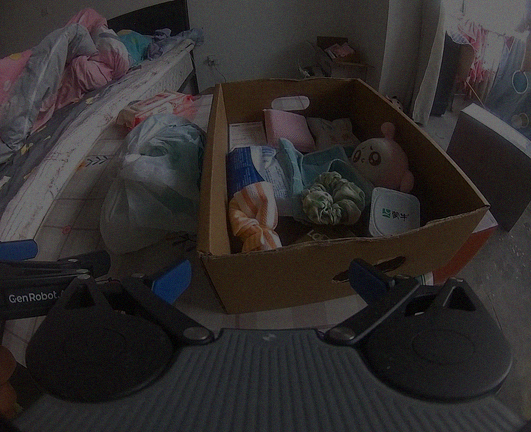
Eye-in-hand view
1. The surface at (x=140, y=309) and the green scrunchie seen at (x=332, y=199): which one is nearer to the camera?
The surface at (x=140, y=309).
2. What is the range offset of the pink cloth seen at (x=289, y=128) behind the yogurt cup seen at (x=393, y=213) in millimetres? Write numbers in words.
One hundred eighty-five millimetres.
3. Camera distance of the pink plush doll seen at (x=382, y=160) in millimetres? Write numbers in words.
Three hundred seven millimetres.
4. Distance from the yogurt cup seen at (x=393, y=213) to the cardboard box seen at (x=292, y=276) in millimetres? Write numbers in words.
One hundred thirty-seven millimetres.
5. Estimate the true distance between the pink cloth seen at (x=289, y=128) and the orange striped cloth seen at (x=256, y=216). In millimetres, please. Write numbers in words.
Two hundred twenty-eight millimetres.
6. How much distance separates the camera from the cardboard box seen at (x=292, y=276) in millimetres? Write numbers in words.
One hundred ninety-four millimetres.
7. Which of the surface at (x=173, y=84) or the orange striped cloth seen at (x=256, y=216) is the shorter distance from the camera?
The orange striped cloth seen at (x=256, y=216).
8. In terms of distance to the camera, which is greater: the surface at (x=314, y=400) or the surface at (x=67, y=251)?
The surface at (x=67, y=251).
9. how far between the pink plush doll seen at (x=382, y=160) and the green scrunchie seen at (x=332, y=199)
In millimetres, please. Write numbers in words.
One hundred millimetres.
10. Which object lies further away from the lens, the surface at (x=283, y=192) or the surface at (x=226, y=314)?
The surface at (x=283, y=192).
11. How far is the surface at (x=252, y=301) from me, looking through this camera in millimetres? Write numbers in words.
Two hundred seventeen millimetres.
